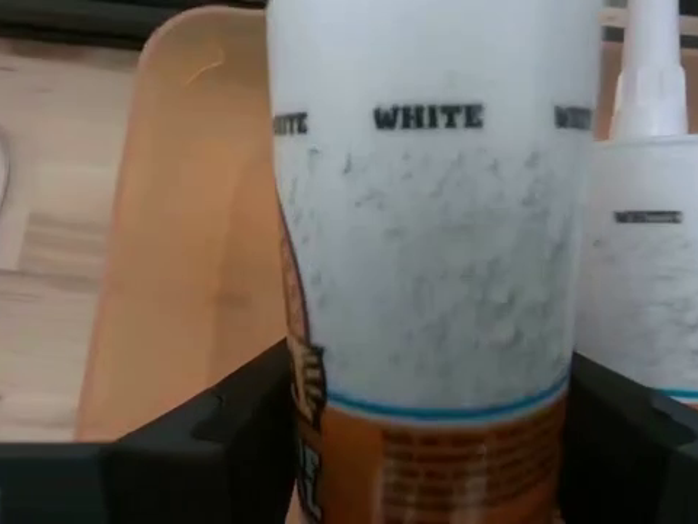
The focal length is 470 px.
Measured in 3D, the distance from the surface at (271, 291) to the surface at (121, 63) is 4.3 inches.
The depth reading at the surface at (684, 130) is 3.8 inches.
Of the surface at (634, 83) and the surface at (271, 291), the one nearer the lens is the surface at (634, 83).
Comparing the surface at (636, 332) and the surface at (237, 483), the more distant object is the surface at (636, 332).
